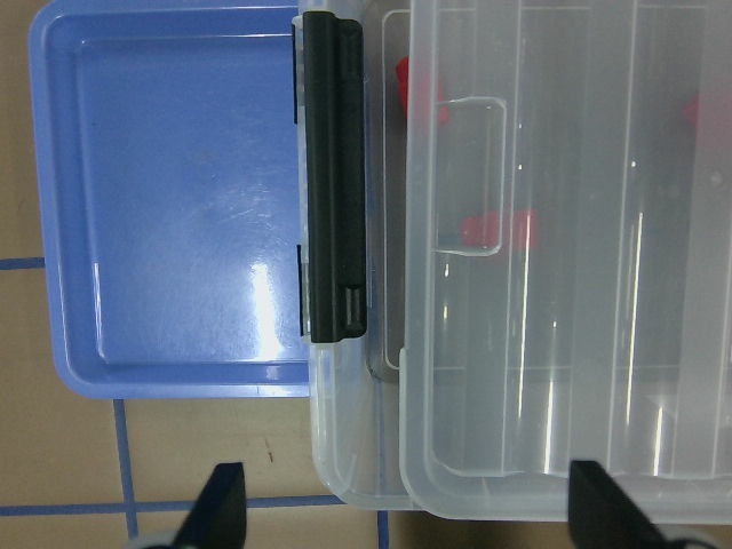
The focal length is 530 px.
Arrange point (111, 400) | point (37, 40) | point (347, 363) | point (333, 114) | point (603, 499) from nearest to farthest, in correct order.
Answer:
point (603, 499)
point (333, 114)
point (347, 363)
point (37, 40)
point (111, 400)

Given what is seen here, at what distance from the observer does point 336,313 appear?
29.6 cm

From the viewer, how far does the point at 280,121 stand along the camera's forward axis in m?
0.456

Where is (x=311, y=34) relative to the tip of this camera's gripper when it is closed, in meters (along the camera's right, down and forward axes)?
(-0.043, -0.185, 0.120)

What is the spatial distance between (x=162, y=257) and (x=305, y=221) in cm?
23.0

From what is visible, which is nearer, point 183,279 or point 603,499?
point 603,499

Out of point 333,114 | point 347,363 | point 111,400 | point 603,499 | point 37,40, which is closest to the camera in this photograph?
point 603,499

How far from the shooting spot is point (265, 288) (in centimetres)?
47.3

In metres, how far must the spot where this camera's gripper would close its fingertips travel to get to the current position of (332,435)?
0.153

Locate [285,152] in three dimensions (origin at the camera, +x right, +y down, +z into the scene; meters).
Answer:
(-0.074, -0.105, 0.459)

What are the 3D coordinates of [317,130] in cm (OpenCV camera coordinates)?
(-2.9, -7.8, 28.7)

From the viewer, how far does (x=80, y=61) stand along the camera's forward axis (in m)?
0.455

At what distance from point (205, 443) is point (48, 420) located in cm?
14.8

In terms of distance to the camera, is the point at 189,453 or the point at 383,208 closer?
the point at 383,208

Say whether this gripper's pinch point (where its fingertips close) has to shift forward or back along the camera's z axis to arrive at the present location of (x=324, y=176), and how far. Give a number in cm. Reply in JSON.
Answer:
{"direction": "forward", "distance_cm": 12.9}

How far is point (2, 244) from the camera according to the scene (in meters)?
0.473

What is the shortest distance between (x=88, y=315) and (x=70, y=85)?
0.200 m

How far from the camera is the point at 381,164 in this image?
1.498ft

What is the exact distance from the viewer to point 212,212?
1.530 feet

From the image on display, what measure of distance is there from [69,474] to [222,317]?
0.213 metres

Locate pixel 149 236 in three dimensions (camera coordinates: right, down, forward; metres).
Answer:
(-0.197, -0.034, 0.470)

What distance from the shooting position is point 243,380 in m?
0.466

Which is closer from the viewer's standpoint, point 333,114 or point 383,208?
point 333,114

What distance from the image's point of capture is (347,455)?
325 mm

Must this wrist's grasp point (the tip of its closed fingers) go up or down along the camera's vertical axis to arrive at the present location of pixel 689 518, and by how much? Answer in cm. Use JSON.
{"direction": "down", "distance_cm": 8.5}

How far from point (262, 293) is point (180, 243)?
0.279 ft

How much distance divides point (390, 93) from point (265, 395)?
0.281 meters
